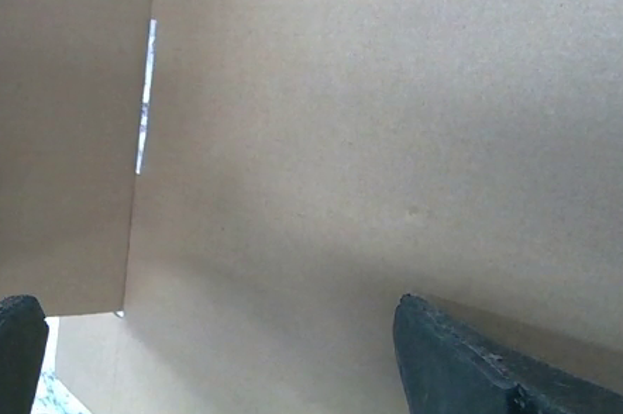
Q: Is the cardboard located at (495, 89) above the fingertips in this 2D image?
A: yes
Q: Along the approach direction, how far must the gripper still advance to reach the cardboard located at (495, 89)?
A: about 3.0 centimeters
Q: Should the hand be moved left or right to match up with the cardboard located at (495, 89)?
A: right
